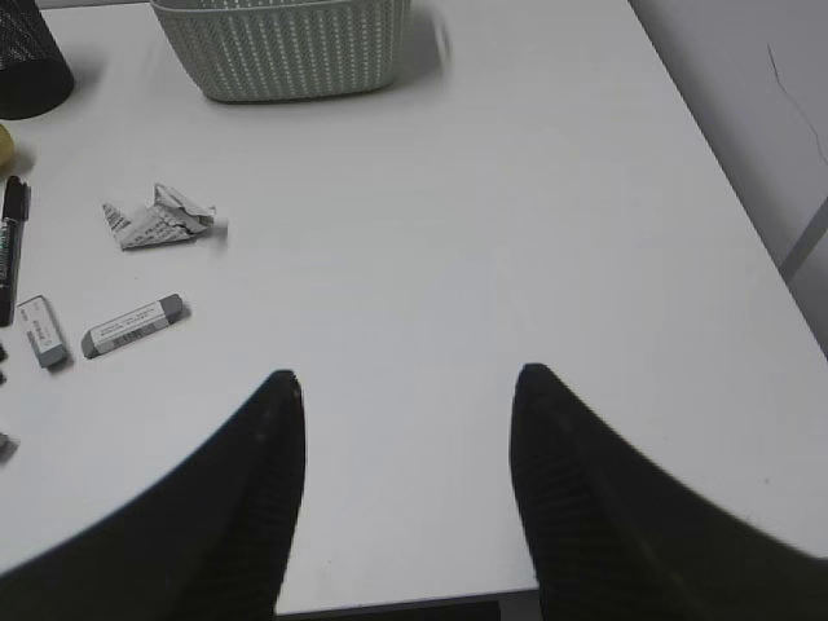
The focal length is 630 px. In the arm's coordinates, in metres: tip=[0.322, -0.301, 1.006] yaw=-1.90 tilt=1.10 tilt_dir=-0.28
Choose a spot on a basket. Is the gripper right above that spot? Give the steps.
Basket: pixel (249, 51)
Where the gripper would land: below the picture
Error right in the picture ≈ -0.130 m
Error up in the picture ≈ 0.393 m
Picture right, in the arm's axes = (cos(yaw), sin(yaw)) = (cos(-1.90), sin(-1.90)) = (-0.323, -0.946)
Picture up, in the arm's axes = (-sin(yaw), cos(yaw)) = (0.946, -0.323)
Move = error right * picture right + error up * picture up = -0.130 * (-0.323, -0.946) + 0.393 * (0.946, -0.323) = (0.414, -0.004) m
Goal = tip + move = (0.322, -0.301) + (0.414, -0.004) = (0.736, -0.305) m
Length of the move = sqrt(0.414^2 + (-0.004)^2) = 0.414 m
Lined up (within 0.02 m)? 0.414 >= 0.02, so no
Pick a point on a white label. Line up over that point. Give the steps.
White label: pixel (35, 316)
Where the gripper would land: below the picture
Error right in the picture ≈ -0.244 m
Error up in the picture ≈ 0.180 m
Picture right, in the arm's axes = (cos(yaw), sin(yaw)) = (cos(-1.90), sin(-1.90)) = (-0.323, -0.946)
Picture up, in the arm's axes = (-sin(yaw), cos(yaw)) = (0.946, -0.323)
Move = error right * picture right + error up * picture up = -0.244 * (-0.323, -0.946) + 0.180 * (0.946, -0.323) = (0.249, 0.173) m
Goal = tip + move = (0.322, -0.301) + (0.249, 0.173) = (0.571, -0.128) m
Length of the move = sqrt(0.249^2 + 0.173^2) = 0.303 m
Already lined up (within 0.02 m)? 0.303 >= 0.02, so no
